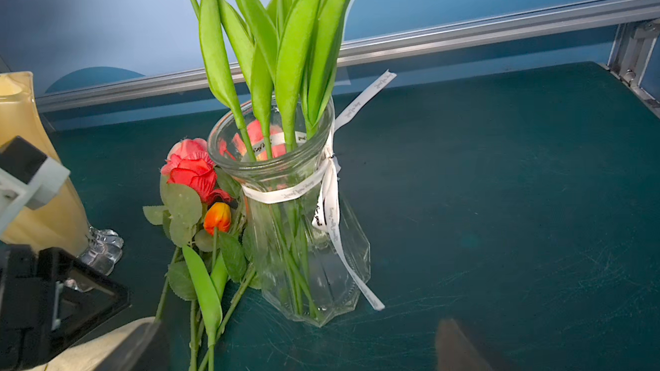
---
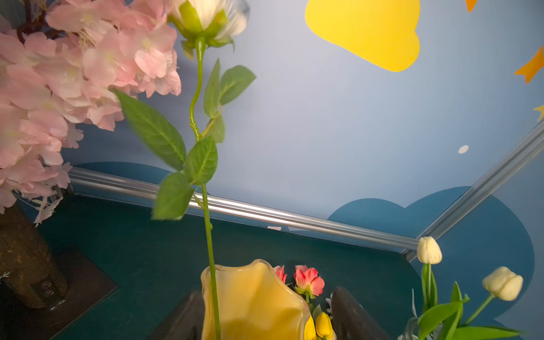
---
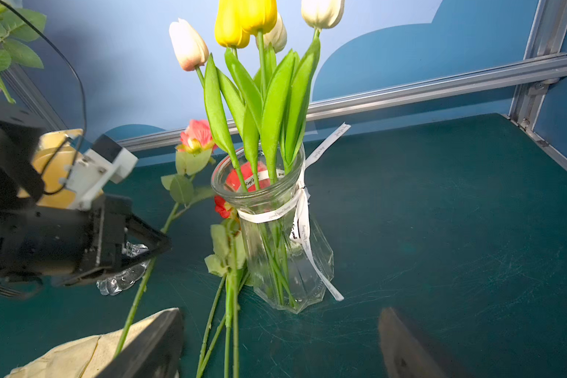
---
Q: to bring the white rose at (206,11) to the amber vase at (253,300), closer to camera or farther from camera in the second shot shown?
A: farther
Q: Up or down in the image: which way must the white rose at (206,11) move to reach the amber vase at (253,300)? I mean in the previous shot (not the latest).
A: down
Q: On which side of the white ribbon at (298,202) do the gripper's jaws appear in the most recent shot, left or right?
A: left
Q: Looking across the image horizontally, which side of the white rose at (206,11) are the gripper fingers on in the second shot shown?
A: right
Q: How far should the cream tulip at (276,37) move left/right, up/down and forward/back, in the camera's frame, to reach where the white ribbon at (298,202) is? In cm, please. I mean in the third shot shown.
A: right: 2.3 cm, down: 15.0 cm and forward: 1.4 cm
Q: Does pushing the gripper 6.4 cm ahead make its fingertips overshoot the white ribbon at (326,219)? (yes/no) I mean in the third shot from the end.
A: no
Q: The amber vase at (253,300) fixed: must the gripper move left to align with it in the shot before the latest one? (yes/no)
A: yes
